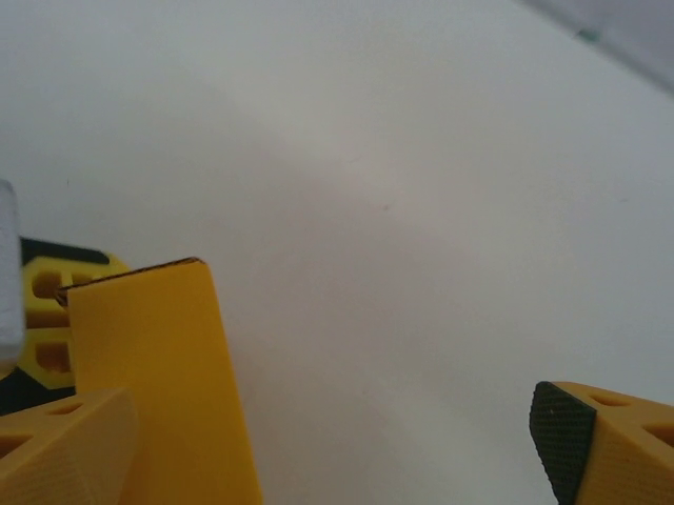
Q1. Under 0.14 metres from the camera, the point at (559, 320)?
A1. no

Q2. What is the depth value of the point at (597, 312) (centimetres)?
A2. Estimated at 25.2 centimetres.

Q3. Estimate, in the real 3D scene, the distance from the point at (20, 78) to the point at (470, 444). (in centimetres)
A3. My estimate is 34.1 centimetres.

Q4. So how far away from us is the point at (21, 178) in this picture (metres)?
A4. Around 0.232 metres.

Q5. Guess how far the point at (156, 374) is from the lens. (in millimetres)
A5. Around 103 millimetres.

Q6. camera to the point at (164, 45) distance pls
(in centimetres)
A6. Roughly 27.6 centimetres.

